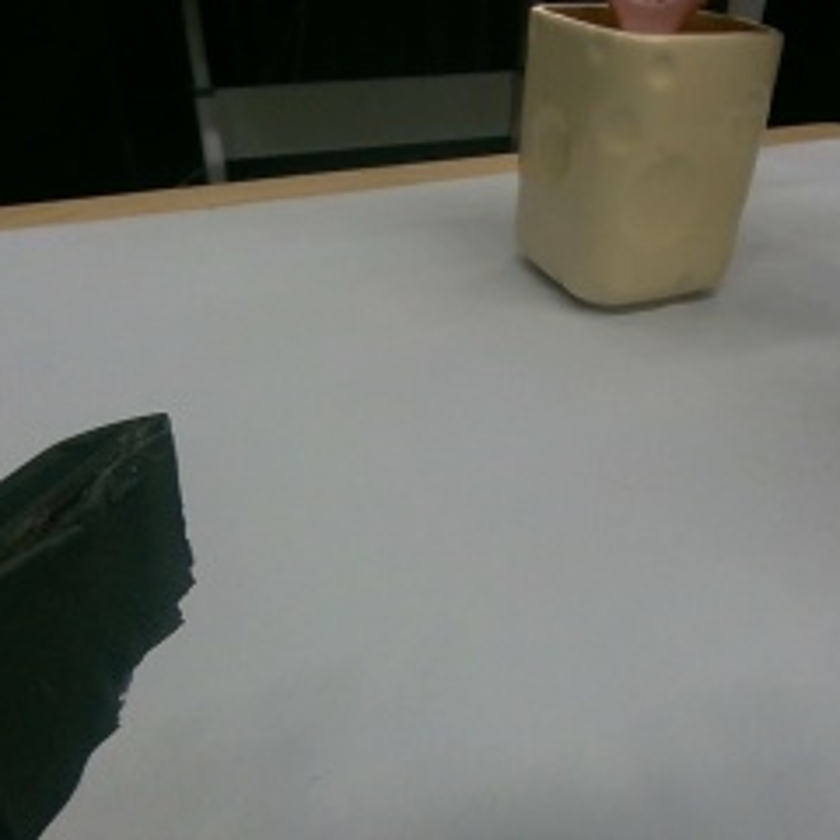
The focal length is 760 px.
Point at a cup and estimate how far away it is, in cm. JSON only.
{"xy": [642, 103], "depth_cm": 27.8}
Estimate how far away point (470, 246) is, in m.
0.387
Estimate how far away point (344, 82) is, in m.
1.692
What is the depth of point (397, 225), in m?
0.406
